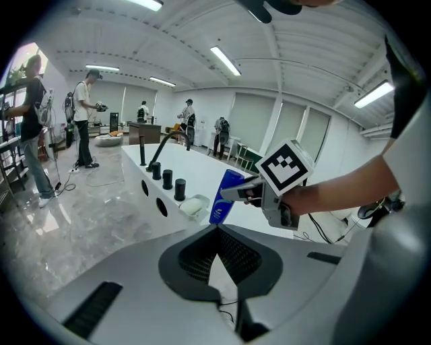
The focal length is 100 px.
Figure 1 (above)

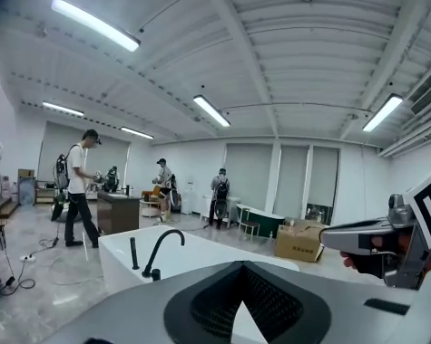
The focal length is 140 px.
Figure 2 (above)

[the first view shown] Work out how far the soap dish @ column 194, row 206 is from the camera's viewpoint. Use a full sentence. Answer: Along the camera's viewing axis, the soap dish @ column 194, row 206 is 36.3 cm out.
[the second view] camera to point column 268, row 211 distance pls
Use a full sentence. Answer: Judging by eye, point column 268, row 211 is 362.9 cm from the camera.
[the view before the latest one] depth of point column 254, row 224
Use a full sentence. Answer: Point column 254, row 224 appears at a camera distance of 39.9 cm.
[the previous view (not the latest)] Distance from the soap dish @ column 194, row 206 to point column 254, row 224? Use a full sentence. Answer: Measured point to point, point column 254, row 224 and the soap dish @ column 194, row 206 are 27.0 cm apart.
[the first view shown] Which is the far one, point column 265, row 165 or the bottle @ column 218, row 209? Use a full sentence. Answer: Of point column 265, row 165 and the bottle @ column 218, row 209, the one farther from the camera is the bottle @ column 218, row 209.
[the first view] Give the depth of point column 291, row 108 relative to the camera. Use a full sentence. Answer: The distance from the camera to point column 291, row 108 is 258.9 cm.
